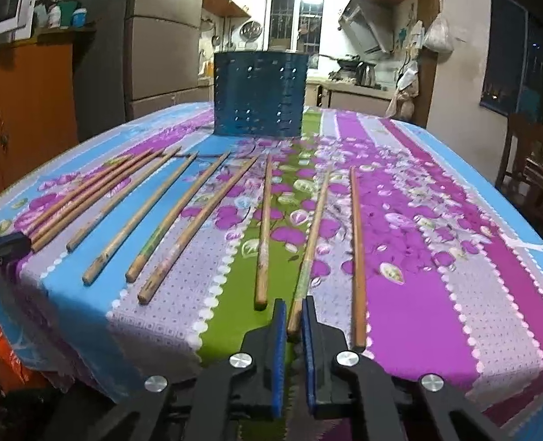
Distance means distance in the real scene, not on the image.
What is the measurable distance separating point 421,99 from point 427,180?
1387 mm

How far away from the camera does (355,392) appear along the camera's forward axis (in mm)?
62

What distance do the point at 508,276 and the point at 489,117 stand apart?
1774 mm

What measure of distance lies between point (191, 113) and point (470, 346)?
0.71 m

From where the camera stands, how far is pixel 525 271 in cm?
15.8

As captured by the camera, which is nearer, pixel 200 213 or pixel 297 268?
pixel 297 268

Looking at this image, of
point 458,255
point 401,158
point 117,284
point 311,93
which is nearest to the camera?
point 117,284

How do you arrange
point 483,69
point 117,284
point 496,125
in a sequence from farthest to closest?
point 496,125
point 483,69
point 117,284

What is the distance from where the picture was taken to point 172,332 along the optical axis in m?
0.12

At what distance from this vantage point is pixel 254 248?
0.18 m

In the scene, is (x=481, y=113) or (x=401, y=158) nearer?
(x=401, y=158)

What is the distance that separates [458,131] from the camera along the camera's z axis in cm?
133.5

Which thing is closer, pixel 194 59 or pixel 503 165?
pixel 194 59

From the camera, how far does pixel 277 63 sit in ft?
1.16

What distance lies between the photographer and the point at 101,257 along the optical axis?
0.512 feet

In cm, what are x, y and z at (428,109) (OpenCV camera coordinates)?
(89.0, -66.8, 130.5)

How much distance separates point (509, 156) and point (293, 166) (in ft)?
6.27

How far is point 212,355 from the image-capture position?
0.11 meters

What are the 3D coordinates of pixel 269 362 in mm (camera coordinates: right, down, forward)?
(-1, 45, 79)

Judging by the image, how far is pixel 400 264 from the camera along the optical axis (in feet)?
0.55

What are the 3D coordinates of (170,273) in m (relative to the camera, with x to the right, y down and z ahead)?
(-0.062, 0.031, 0.157)

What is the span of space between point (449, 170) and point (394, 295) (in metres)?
0.33

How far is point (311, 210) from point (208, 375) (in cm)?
17.4
